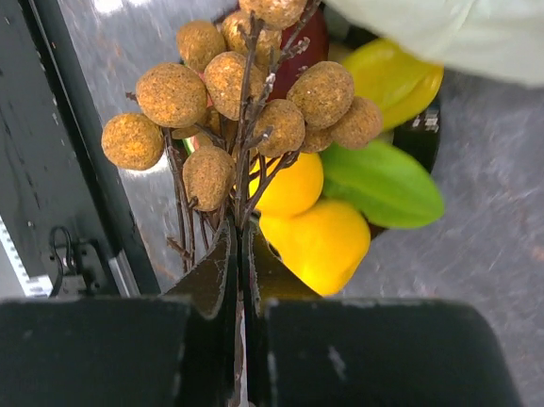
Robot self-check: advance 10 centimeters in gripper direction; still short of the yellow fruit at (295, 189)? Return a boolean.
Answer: False
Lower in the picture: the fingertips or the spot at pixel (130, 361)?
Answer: The spot at pixel (130, 361)
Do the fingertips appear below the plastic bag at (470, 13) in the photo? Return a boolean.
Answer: True
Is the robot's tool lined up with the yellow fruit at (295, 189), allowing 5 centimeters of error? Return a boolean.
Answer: False
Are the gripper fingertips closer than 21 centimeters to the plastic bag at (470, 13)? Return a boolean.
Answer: True
